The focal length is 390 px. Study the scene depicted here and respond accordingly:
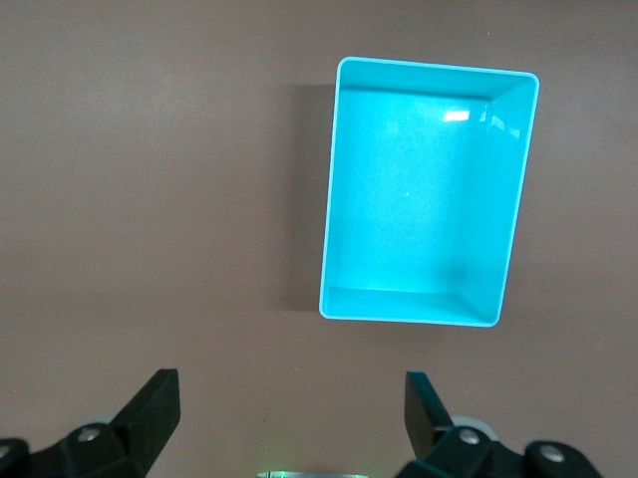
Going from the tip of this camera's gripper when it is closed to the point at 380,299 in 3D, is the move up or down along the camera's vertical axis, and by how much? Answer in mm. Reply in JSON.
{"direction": "down", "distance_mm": 27}

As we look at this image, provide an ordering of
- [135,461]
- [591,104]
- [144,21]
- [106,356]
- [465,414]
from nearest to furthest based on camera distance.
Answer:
[135,461], [144,21], [591,104], [106,356], [465,414]

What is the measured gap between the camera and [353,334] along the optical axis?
61.7 centimetres

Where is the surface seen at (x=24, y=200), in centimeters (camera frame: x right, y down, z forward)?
(-43.5, -5.9, 56.0)

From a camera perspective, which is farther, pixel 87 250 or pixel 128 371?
pixel 128 371

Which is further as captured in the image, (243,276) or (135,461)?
(243,276)

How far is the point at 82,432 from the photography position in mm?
106

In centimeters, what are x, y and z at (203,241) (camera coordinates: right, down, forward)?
(-17.7, 0.1, 58.0)

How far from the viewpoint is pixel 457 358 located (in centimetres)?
63.2

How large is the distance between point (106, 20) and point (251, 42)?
19.7cm

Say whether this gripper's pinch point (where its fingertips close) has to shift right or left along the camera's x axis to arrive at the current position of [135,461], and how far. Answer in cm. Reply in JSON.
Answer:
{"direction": "left", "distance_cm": 4.5}

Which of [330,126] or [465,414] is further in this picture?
[465,414]

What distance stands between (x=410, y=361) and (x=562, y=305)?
26.3 cm

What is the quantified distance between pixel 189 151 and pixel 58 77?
7.96 inches

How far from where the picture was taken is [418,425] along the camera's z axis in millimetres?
126

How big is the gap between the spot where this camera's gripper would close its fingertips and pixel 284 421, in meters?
0.54

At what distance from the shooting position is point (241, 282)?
595 millimetres

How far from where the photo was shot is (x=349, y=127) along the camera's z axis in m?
0.56

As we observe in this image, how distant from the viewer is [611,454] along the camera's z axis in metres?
0.68

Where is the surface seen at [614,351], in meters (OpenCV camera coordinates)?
(0.490, 0.185, 0.639)

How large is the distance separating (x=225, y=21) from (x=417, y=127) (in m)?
0.30

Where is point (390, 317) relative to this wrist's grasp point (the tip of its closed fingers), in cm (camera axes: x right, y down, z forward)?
(10.1, 4.1, 34.3)

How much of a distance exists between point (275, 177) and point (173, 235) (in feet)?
0.58

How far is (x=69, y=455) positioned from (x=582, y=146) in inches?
26.91

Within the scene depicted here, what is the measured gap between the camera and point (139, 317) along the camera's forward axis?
1.970 feet

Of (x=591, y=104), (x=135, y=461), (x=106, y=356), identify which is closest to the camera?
(x=135, y=461)

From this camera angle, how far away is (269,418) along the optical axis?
643 millimetres
